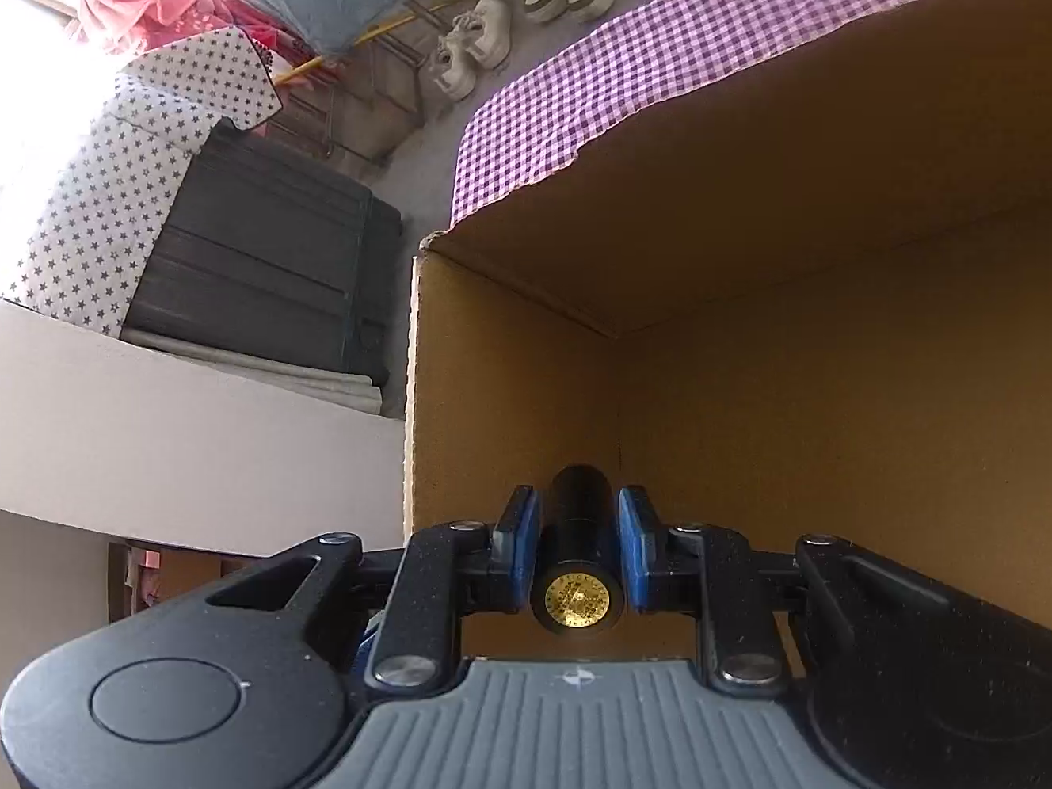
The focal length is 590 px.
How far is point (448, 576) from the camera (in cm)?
7.8
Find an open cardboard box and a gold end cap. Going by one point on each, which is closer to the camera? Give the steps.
Open cardboard box: pixel (901, 373), depth ≈ 18.2 cm
Gold end cap: pixel (577, 599), depth ≈ 10.3 cm
Compare the depths: 10.3 < 18.2
Closer: gold end cap
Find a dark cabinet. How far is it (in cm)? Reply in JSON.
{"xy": [268, 262], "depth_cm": 96.3}
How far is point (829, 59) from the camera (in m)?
0.119
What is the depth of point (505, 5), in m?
1.259
